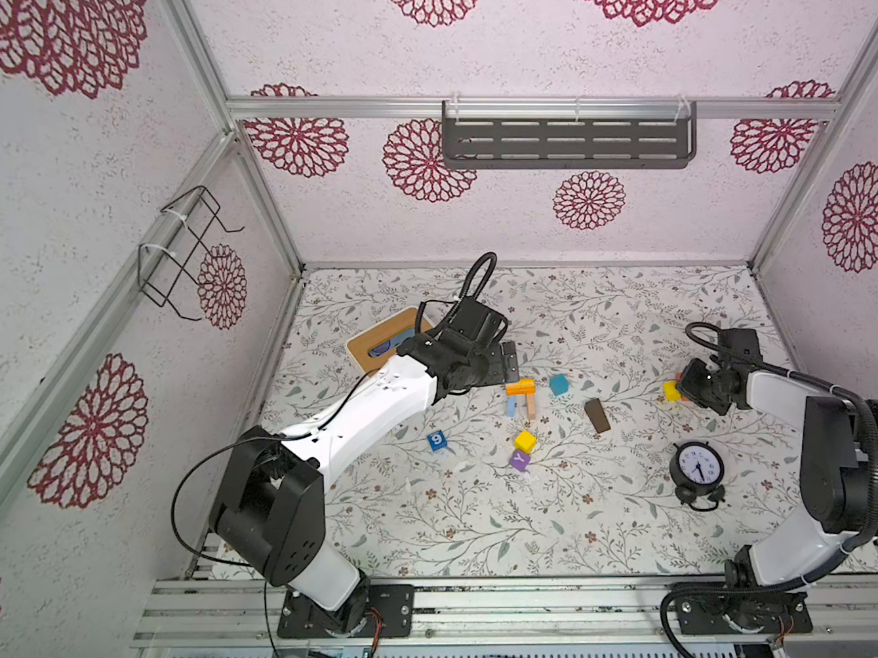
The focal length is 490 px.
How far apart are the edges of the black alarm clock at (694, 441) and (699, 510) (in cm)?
12.0
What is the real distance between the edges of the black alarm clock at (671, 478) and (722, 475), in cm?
9.0
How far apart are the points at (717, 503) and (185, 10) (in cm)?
123.3
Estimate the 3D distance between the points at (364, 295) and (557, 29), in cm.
70.6
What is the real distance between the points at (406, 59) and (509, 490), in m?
0.81
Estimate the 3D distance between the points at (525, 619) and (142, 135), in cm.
95.5
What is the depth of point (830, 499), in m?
0.48
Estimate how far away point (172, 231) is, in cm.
77.8
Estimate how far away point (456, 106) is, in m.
0.94
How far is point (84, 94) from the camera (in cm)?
65.0
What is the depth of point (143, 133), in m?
0.76
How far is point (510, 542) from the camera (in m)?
0.82
